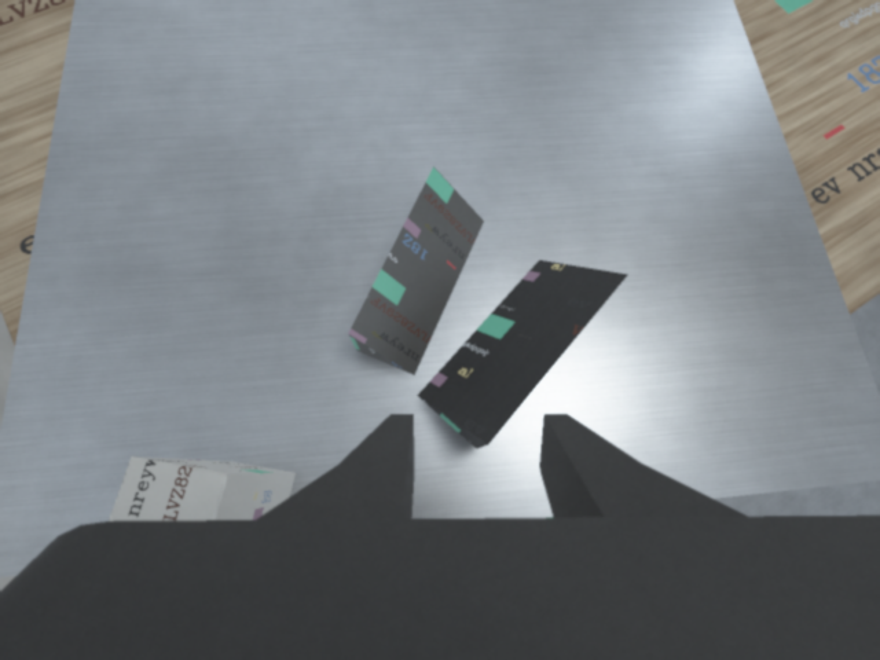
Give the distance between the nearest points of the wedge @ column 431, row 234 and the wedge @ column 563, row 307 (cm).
0.9 cm
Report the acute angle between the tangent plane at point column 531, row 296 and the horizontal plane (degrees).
45 degrees
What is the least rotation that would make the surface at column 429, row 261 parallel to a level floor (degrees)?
44 degrees
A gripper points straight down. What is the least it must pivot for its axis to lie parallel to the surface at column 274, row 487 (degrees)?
0 degrees
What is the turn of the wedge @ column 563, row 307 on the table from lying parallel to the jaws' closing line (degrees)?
48 degrees
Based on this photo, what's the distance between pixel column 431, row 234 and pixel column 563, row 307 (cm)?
8.5 cm
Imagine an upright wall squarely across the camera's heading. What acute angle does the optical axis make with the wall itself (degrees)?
17 degrees
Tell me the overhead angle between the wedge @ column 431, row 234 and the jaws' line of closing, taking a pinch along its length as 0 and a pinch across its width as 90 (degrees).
67 degrees
